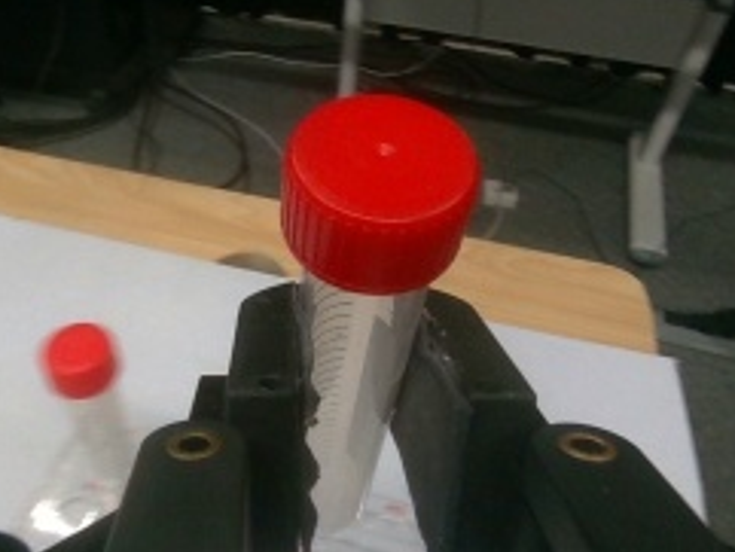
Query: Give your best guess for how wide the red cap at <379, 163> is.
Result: 1.9 cm
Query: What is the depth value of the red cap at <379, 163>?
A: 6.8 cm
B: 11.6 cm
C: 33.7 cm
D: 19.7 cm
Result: A
